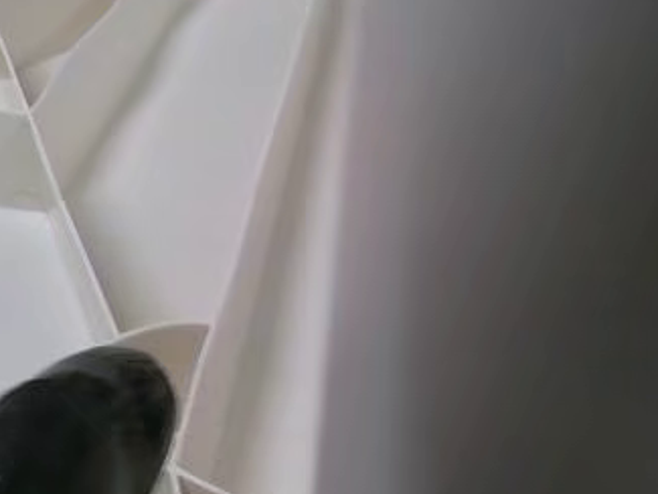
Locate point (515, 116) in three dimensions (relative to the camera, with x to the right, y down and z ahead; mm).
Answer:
(12, -8, 52)

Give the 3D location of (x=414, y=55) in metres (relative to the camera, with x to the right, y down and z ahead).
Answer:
(0.006, -0.014, 0.059)

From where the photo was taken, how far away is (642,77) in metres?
0.050

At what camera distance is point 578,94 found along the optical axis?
0.051 meters

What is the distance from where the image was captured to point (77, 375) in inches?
3.20

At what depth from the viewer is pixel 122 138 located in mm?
237

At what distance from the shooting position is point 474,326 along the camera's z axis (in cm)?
5.7

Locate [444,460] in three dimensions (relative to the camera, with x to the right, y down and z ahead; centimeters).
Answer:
(0.9, 1.6, 6.1)

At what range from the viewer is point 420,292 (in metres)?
0.063

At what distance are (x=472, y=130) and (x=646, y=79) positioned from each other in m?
0.011

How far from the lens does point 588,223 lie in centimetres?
5.1

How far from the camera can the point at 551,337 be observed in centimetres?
5.4

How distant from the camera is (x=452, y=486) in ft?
0.201

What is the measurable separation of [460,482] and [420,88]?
29 millimetres

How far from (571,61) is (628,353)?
19 mm
